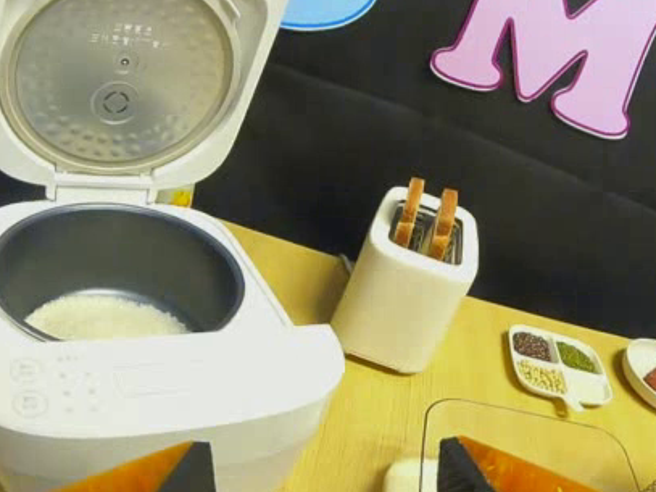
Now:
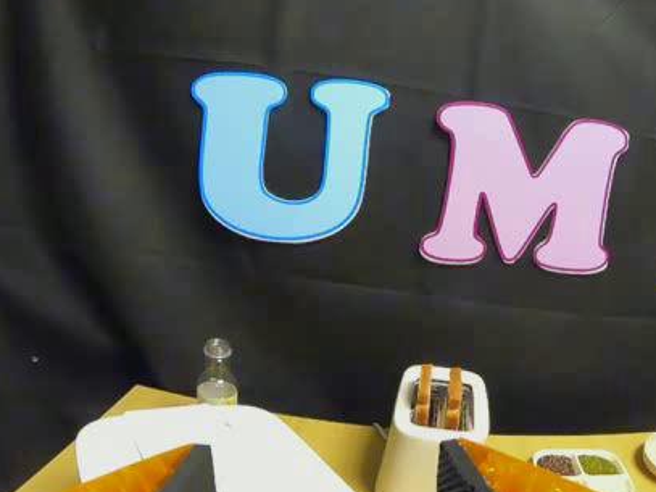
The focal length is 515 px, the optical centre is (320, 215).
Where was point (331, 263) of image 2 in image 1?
[330, 61]
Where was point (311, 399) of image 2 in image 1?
[275, 210]
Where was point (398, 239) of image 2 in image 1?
[410, 48]
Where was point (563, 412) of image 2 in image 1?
[551, 290]
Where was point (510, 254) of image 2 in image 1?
[527, 91]
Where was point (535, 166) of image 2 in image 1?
[573, 8]
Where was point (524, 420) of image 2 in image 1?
[510, 287]
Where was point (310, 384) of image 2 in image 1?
[277, 192]
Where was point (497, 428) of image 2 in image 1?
[481, 285]
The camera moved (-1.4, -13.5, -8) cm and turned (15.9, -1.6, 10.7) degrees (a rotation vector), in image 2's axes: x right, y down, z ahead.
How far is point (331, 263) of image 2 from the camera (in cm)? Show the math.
Same point in image 1: (330, 61)
Lens distortion: too large to triangulate
Depth by eye ≈ 86.3 cm
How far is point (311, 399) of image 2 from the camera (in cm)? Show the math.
Same point in image 1: (275, 210)
Lens distortion: too large to triangulate
Depth by eye ≈ 88.5 cm
